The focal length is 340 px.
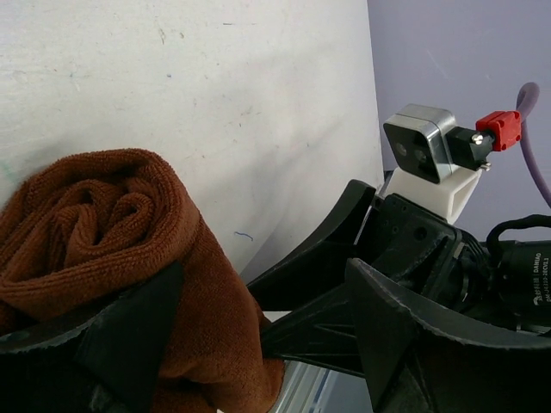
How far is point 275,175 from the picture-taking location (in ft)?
0.920

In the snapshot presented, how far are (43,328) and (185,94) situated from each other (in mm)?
146

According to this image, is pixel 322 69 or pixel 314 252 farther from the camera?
pixel 322 69

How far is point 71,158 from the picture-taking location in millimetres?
119

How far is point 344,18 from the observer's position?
432 mm

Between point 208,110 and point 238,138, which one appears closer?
point 208,110

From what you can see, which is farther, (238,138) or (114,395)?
(238,138)

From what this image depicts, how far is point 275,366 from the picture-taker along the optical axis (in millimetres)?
184

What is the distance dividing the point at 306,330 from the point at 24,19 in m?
0.182

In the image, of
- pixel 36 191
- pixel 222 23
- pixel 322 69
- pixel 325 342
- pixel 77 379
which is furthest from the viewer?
pixel 322 69

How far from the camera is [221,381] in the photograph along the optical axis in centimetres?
14.7

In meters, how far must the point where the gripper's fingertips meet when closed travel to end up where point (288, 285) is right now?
0.082

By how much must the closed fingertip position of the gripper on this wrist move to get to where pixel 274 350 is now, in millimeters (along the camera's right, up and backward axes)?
(5, -51, -31)

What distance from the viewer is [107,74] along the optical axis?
14.9 centimetres

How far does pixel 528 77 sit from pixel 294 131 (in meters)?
0.448

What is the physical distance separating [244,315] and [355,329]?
1.98 inches

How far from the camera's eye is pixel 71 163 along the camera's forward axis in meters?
0.119

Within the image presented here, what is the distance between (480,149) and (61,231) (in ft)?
0.651

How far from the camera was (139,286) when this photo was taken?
0.354ft

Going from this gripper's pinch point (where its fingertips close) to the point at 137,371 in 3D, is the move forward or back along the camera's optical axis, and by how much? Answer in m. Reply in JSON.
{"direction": "back", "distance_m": 0.045}

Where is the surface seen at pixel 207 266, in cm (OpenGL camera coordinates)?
(-3.0, -2.3, -13.8)

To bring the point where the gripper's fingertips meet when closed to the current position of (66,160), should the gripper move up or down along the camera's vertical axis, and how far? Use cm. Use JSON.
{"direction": "up", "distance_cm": 4.2}

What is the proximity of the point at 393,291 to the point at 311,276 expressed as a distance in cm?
12.8

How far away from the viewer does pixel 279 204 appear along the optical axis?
0.941 ft

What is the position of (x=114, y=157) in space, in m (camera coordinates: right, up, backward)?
(-0.059, 0.019, -0.118)

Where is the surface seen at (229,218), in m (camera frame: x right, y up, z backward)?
(-0.035, -0.007, -0.227)

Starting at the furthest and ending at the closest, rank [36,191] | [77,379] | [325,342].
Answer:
[325,342] > [36,191] > [77,379]
